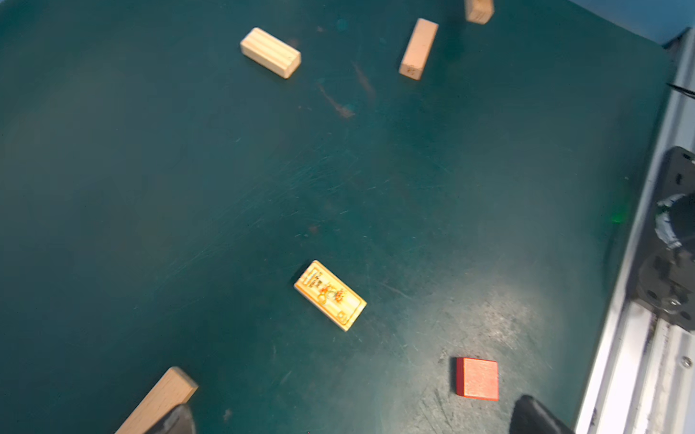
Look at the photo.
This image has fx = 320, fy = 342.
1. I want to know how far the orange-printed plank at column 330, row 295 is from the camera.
281 mm
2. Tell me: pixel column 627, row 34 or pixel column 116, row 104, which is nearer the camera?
Pixel column 116, row 104
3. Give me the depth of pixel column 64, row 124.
324 mm
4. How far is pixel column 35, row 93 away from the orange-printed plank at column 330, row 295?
355 mm
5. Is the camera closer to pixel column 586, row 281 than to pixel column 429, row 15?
Yes
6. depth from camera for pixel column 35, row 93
332 mm
